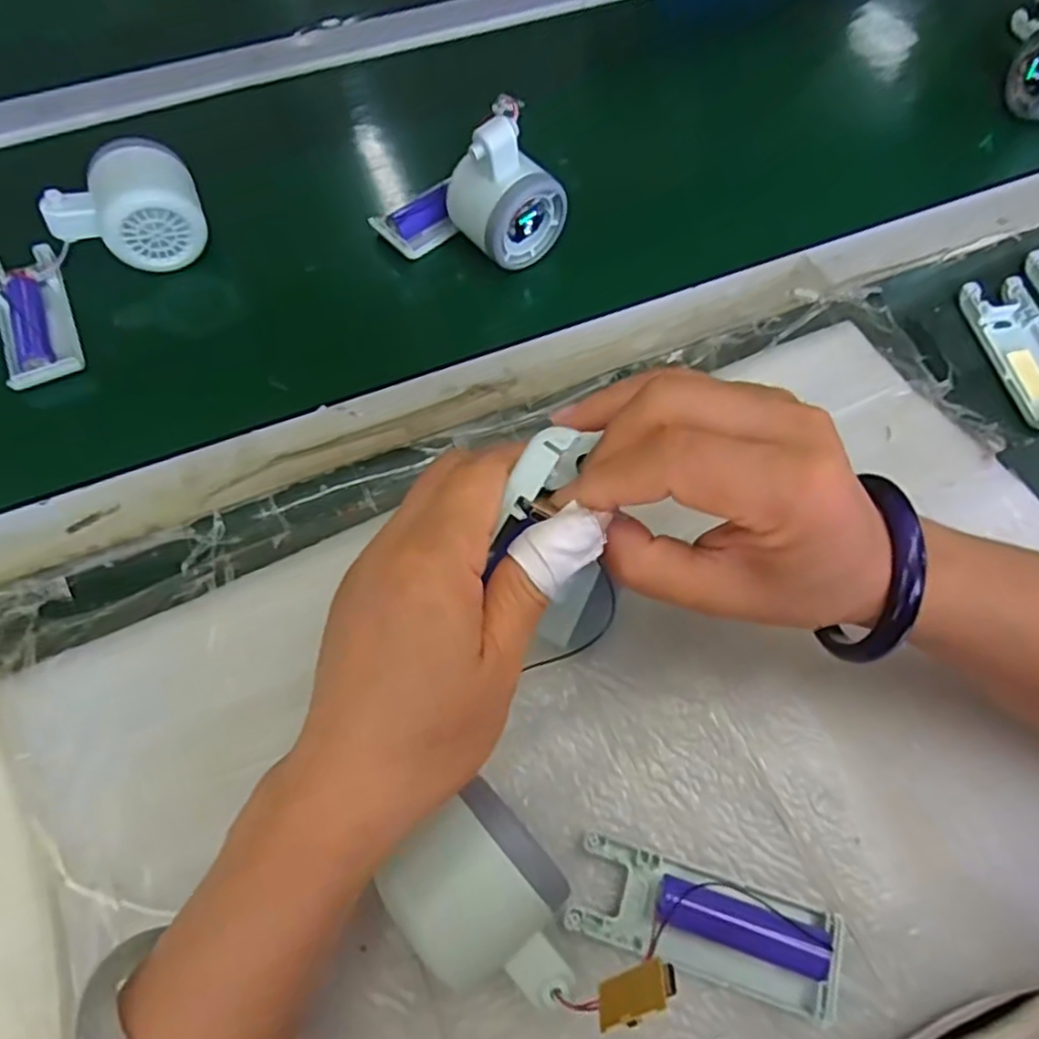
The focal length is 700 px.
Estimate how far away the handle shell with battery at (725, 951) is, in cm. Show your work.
Opposite edges: (569, 902), (835, 997)
Real span ≈ 11.2 cm
Span in the image = √((835 - 569)² + (997 - 902)²) = 282 px
Depth = focal length · real span / span in the image = 700 · 11.2 / 282 = 27.8 cm
